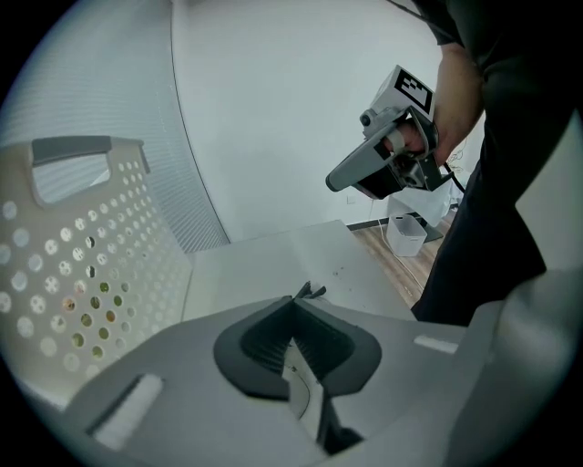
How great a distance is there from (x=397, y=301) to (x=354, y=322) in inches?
3.70

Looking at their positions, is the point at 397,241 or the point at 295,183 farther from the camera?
the point at 397,241

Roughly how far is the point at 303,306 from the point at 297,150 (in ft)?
3.329

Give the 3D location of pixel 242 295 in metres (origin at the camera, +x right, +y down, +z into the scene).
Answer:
(-0.063, 0.081, 0.162)

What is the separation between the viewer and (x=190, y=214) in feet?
2.163

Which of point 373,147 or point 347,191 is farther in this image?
point 347,191

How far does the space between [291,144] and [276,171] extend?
22.1 centimetres

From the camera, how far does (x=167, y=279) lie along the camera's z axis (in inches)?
5.27

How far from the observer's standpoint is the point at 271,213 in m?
1.100

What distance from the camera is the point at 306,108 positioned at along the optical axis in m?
0.741

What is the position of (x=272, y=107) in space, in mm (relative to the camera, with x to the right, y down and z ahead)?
(-122, -798, 696)

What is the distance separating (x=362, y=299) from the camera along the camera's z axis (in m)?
0.131

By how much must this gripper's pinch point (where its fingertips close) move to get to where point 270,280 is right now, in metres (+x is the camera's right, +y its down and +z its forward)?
(-0.037, 0.011, 0.065)

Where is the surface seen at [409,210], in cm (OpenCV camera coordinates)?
(131.7, -24.3, 125.9)

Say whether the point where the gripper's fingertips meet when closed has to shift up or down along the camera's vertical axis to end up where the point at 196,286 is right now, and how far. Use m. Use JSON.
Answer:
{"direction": "down", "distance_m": 0.032}

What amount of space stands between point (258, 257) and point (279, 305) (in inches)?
5.06

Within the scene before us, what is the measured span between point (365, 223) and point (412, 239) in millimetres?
538

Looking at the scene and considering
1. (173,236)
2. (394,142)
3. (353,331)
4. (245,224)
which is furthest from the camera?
(245,224)

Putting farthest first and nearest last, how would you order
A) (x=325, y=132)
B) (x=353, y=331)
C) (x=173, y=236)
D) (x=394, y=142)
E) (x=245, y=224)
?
(x=245, y=224) > (x=325, y=132) > (x=173, y=236) > (x=394, y=142) > (x=353, y=331)

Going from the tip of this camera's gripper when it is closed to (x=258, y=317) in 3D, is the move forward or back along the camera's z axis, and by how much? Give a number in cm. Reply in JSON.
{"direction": "back", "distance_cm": 3.3}

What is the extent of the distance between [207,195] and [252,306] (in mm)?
996

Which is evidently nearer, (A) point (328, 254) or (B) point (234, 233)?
(A) point (328, 254)

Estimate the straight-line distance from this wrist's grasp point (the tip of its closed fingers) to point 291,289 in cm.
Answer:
5.3

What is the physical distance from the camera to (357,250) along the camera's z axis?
7.51 inches

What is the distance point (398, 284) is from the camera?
3.063 ft

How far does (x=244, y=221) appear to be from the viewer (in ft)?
3.506

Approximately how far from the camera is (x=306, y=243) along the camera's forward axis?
0.224 meters
